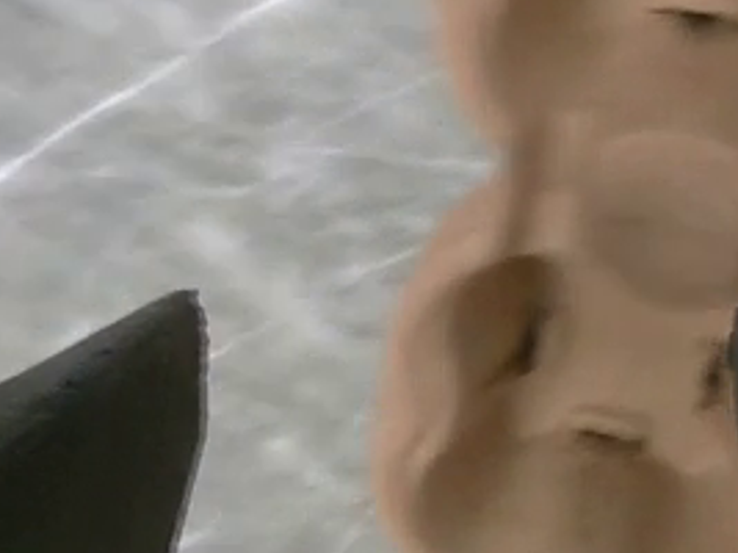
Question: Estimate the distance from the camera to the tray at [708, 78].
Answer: 21.4 centimetres

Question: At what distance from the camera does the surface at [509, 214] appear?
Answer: 21.4 centimetres

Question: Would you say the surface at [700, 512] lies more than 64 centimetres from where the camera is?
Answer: no

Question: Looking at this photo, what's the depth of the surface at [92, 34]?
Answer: 28.9 centimetres

